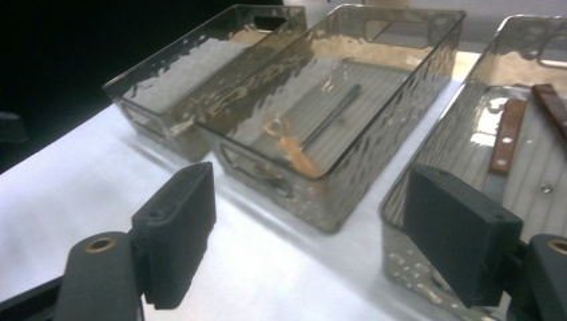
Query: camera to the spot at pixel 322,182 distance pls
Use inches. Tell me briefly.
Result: The spot at pixel 322,182 sits 7.6 in from the camera.
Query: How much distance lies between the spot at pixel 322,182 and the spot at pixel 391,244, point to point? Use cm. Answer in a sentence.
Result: The spot at pixel 322,182 and the spot at pixel 391,244 sit about 5.5 cm from each other.
